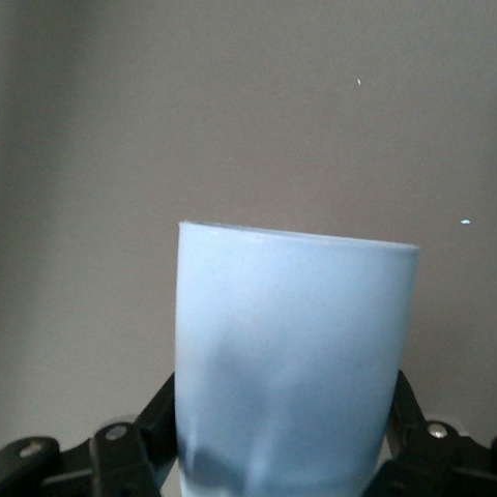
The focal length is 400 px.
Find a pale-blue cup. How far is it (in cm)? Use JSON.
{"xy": [293, 320], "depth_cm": 9.4}
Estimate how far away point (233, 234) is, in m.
0.094
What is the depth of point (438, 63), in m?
0.338
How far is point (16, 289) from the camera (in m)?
0.551
